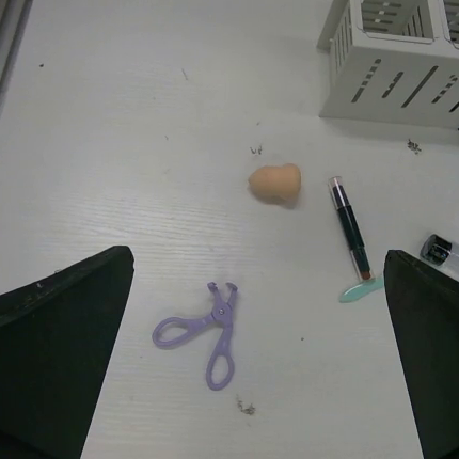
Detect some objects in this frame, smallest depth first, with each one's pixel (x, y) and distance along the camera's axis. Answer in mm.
purple scissors: [221, 314], 407 mm
teal plastic spatula: [355, 293], 440 mm
beige makeup sponge: [283, 183], 440 mm
black pen: [355, 243], 450 mm

